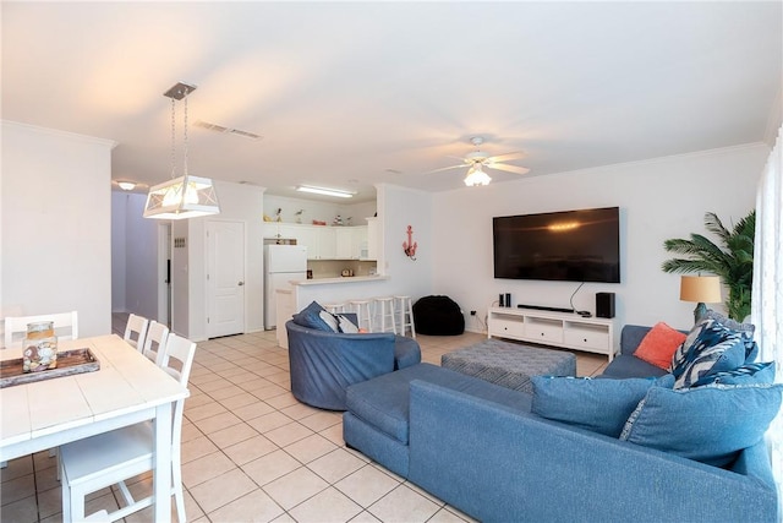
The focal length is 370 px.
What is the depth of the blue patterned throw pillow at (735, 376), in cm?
154.7
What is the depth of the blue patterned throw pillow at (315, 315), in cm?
330.7
